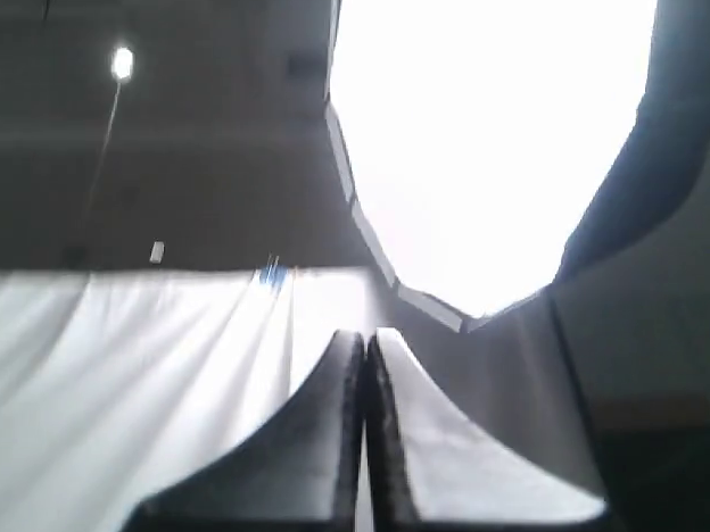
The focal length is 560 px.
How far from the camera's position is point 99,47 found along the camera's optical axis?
1.719 metres

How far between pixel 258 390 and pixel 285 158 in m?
0.815

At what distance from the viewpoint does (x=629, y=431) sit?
1.322m

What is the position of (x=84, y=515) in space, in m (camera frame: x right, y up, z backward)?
(-0.435, -0.401, -0.932)

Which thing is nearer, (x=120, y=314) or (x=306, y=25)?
(x=120, y=314)

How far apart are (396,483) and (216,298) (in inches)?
45.94

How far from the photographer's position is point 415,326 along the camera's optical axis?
45.37 inches

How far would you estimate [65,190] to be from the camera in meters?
1.612

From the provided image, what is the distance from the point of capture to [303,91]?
170.9cm

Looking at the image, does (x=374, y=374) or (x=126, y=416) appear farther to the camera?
(x=126, y=416)

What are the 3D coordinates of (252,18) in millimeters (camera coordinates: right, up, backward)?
(-322, 774, -1733)

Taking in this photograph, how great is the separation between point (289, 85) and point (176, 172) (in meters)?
0.431

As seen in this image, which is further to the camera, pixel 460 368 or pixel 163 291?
pixel 163 291

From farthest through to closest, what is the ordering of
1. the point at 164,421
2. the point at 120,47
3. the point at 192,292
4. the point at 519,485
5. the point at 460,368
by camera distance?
the point at 120,47 > the point at 192,292 > the point at 460,368 > the point at 164,421 > the point at 519,485

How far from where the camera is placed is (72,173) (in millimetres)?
1629

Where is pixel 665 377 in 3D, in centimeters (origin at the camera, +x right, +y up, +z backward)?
(75.9, -27.4, -139.7)

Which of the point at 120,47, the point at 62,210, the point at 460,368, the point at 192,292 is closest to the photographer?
the point at 460,368

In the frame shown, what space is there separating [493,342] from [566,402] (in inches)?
6.69

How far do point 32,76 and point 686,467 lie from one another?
2.039 meters

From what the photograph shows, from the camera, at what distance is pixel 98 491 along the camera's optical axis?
3.131 feet

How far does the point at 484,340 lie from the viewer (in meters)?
1.139

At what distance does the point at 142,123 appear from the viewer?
1678 mm

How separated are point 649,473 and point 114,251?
1.426 m
